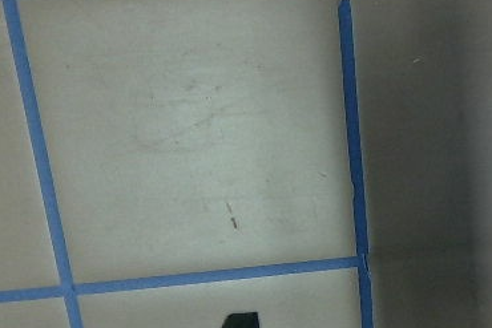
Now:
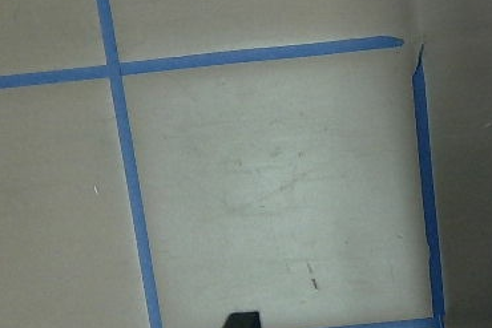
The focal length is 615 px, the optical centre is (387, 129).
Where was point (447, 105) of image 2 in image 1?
[374, 39]
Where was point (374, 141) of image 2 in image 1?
[297, 75]
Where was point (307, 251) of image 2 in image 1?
[226, 190]
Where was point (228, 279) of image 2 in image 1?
[141, 218]
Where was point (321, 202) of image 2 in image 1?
[240, 139]
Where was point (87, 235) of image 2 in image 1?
out of view
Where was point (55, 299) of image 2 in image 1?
out of view
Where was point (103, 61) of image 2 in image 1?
out of view
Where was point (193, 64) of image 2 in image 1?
out of view
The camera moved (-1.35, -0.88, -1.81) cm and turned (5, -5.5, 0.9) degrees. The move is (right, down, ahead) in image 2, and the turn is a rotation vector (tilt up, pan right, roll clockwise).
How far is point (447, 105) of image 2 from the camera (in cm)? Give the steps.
Same point in image 1: (374, 39)
Lens distortion: small
Without the rotation = (374, 39) rotated by (-5, 5.5, -0.9) degrees = (432, 93)
Parallax in x = 432 - 447 = -15 px
Pixels from centre = 432 - 387 = 45 px
Depth = (focal length × move right - pixels from centre × move ahead) / parallax = (615 × (-1.35) - 45 × (-1.81)) / (-15) = (-830.25 - (-81.45)) / (-15) = -748.8 / (-15) = 49.9 cm
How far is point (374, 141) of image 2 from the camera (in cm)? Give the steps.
Same point in image 1: (297, 75)
Lens distortion: small
Without the rotation = (297, 75) rotated by (-5, 5.5, -0.9) degrees = (356, 130)
Parallax in x = 356 - 374 = -18 px
Pixels from centre = 356 - 387 = -31 px
Depth = (focal length × move right - pixels from centre × move ahead) / parallax = (615 × (-1.35) - (-31) × (-1.81)) / (-18) = (-830.25 - 56.11) / (-18) = -886.36 / (-18) = 49.2 cm
